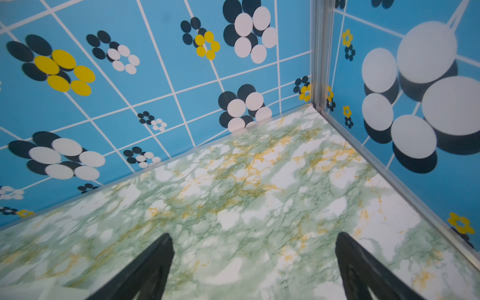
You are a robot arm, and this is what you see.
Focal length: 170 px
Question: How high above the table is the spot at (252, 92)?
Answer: 7.2 centimetres

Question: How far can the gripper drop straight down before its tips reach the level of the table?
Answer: 21.8 centimetres

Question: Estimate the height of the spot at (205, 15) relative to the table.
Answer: 26.3 centimetres

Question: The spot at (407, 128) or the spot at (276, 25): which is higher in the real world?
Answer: the spot at (276, 25)

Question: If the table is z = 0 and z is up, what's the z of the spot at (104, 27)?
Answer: 29.9 centimetres

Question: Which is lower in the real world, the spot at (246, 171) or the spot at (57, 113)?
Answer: the spot at (246, 171)

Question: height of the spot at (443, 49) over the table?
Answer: 18.6 centimetres

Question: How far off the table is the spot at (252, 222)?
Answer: 0.0 centimetres

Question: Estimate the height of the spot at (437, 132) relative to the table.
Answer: 8.4 centimetres

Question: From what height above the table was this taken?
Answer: 31.8 centimetres

